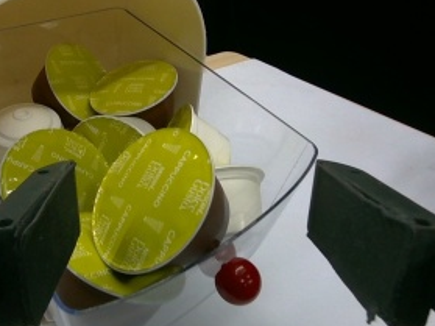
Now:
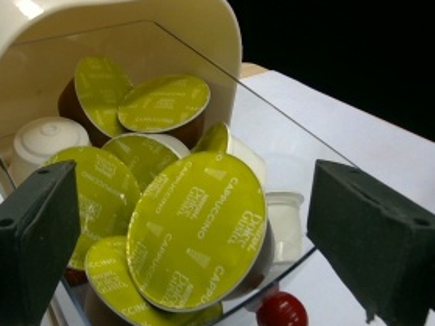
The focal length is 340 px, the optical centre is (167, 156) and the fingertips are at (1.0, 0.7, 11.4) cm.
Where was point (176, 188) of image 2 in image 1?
[136, 163]
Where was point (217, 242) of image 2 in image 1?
[170, 209]
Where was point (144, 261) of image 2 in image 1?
[107, 231]
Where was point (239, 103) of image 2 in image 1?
[206, 87]
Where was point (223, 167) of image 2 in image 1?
[178, 142]
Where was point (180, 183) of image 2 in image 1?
[140, 158]
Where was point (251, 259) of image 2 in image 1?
[199, 222]
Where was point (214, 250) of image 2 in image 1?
[167, 216]
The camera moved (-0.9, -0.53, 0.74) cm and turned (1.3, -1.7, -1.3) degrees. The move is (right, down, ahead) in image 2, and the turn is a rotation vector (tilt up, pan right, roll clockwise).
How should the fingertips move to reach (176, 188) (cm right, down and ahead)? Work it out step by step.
Match in image 1: (136, 163)
Lens distortion: small
With the camera's turn undone = (136, 163) rotated by (-1.3, 1.7, 1.3) degrees = (146, 170)
Shift in x = 146 − 176 = -30 px
Pixels from centre = 146 − 167 = -21 px
Depth = (focal length × move right − pixels from centre × move ahead) ÷ shift = (340 × (-0.9) − (-21) × 0.74) ÷ (-30) = (-306 − (-15.54)) ÷ (-30) = -290.46 ÷ (-30) = 9.7 cm
Right of the camera = (x − centre x) × depth ÷ focal length = (176 − 167) × 9.7 ÷ 340 = 0.3 cm
Down from the camera = (y − centre y) × depth ÷ focal length = (188 − 156) × 9.7 ÷ 340 = 0.9 cm
From the fingertips = (right, down, depth) − fingertips = (0.3, 0.9, 9.7) − (1.0, 0.7, 11.4) = (-0.7, 0.2, -1.7) cm
Between the fingers? yes
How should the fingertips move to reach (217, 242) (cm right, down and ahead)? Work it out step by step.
Match in image 1: (170, 209)
Lens distortion: small
With the camera's turn undone = (170, 209) rotated by (-1.3, 1.7, 1.3) degrees = (179, 217)
Shift in x = 179 − 217 = -38 px
Pixels from centre = 179 − 167 = 12 px
Depth = (focal length × move right − pixels from centre × move ahead) ÷ shift = (340 × (-0.9) − 12 × 0.74) ÷ (-38) = (-306 − 8.88) ÷ (-38) = -314.88 ÷ (-38) = 8.3 cm
Right of the camera = (x − centre x) × depth ÷ focal length = (217 − 167) × 8.3 ÷ 340 = 1.2 cm
Down from the camera = (y − centre y) × depth ÷ focal length = (242 − 156) × 8.3 ÷ 340 = 2.1 cm
From the fingertips = (right, down, depth) − fingertips = (1.2, 2.1, 8.3) − (1.0, 0.7, 11.4) = (0.2, 1.4, -3.1) cm
Between the fingers? maybe
